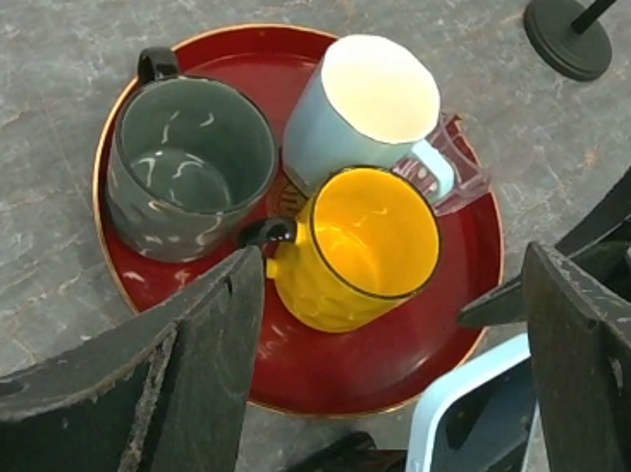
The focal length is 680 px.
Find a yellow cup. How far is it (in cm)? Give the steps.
Pixel: (358, 253)
Endpoints: (279, 292), (426, 204)
Span in pixels = √((426 - 279)² + (292 - 204)²) = 171 px
True span ≈ 11.0 cm
Distance = focal length × true span / span in pixels = 680 × 11.0 / 171 = 43.7 cm
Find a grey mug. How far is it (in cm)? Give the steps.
Pixel: (193, 157)
Endpoints: (155, 258), (219, 80)
Span in pixels = √((219 - 155)² + (258 - 80)²) = 189 px
True span ≈ 11.4 cm
Distance = focal length × true span / span in pixels = 680 × 11.4 / 189 = 41.0 cm
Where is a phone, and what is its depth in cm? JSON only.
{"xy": [477, 414], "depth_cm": 27.5}
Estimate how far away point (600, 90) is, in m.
0.74
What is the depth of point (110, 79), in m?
0.47
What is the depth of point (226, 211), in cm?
36.3
